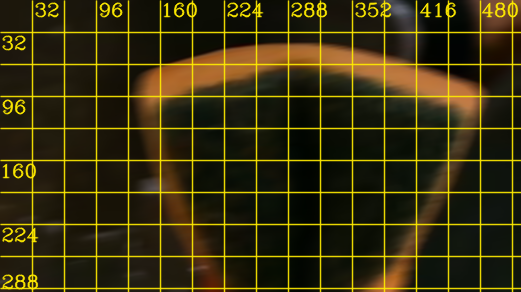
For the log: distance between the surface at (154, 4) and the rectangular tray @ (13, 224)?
9.6 cm

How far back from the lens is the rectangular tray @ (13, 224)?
19.7 cm

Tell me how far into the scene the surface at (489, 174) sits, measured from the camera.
24.3 cm

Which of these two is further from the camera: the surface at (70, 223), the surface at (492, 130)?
the surface at (492, 130)

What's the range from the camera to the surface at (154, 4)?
19.9 cm

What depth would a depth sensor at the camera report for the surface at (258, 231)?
8.2 cm

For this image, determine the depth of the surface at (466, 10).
18.9 cm

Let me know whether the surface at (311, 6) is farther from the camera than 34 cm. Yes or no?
no

